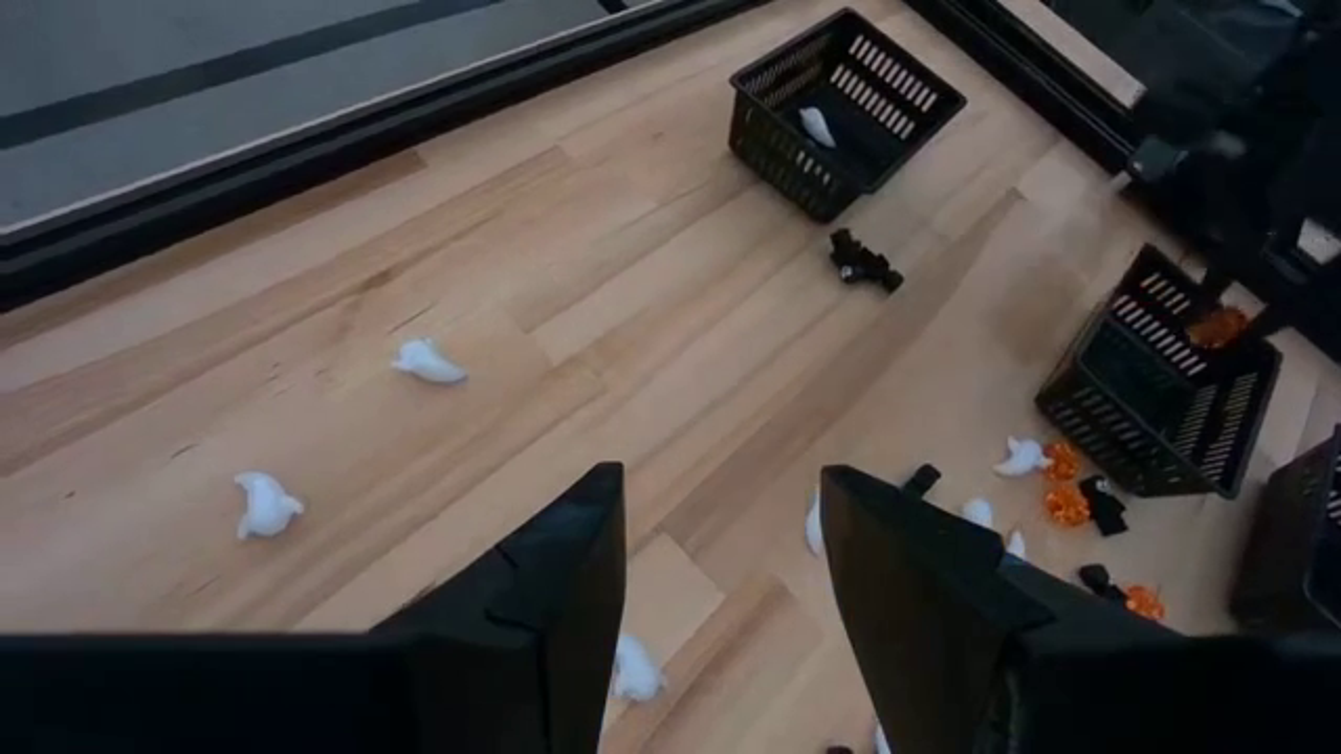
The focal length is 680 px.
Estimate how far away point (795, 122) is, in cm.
48.8
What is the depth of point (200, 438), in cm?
28.0
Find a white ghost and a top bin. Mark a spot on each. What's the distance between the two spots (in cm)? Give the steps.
White ghost: pixel (273, 505), depth ≈ 27.0 cm
Top bin: pixel (841, 72), depth ≈ 50.9 cm
Difference in the image plane ≈ 40.3 cm
Depth difference = 50.9 - 27.0 = 23.9 cm
Total distance = sqrt(difference in the image plane^2 + depth difference^2) = sqrt(40.3^2 + 23.9^2) = 46.9 cm
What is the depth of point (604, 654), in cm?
8.8
